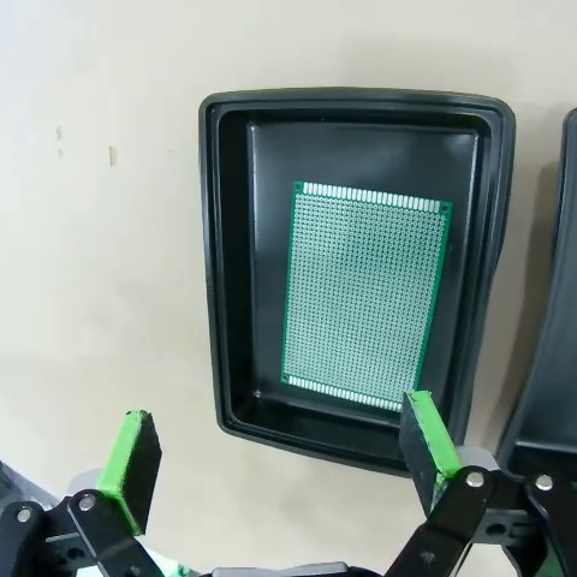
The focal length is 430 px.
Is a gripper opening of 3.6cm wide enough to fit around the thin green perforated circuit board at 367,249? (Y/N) N.
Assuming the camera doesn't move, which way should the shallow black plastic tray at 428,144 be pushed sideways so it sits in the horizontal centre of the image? left
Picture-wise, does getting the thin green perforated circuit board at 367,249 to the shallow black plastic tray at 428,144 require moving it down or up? up
